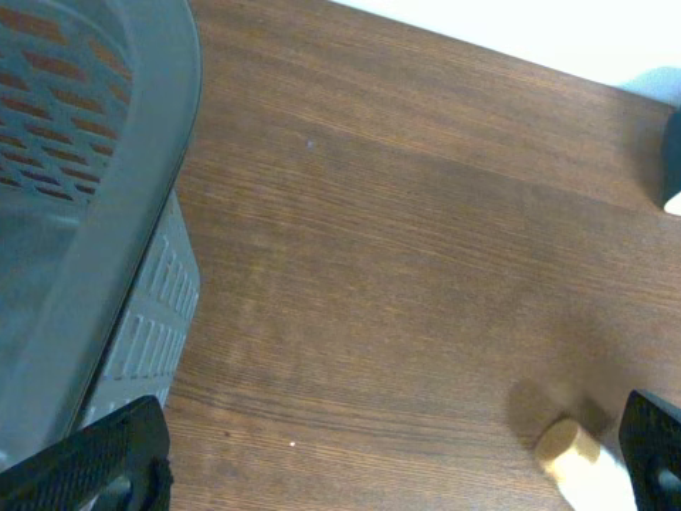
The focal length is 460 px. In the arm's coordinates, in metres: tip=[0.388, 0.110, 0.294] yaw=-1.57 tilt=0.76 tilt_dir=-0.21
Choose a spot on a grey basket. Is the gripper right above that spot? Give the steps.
Grey basket: at (73, 71)
Going straight down, the gripper lands at: (327, 398)
Offset right in the image ~ -0.135 m
Offset up in the image ~ 0.149 m
Image right, in the arm's axes = (cos(yaw), sin(yaw)) = (cos(-1.57), sin(-1.57)) = (0.001, -1.000)
Image up, in the arm's axes = (-sin(yaw), cos(yaw)) = (1.000, 0.001)
Move = offset right * image right + offset up * image up = -0.135 * (0.001, -1.000) + 0.149 * (1.000, 0.001) = (0.149, 0.135) m
Goal = tip + move = (0.388, 0.110) + (0.149, 0.135) = (0.537, 0.245) m
Distance to move = sqrt(0.149**2 + 0.135**2) = 0.201 m
Lined up (within 0.02 m)? 0.201 >= 0.02, so no
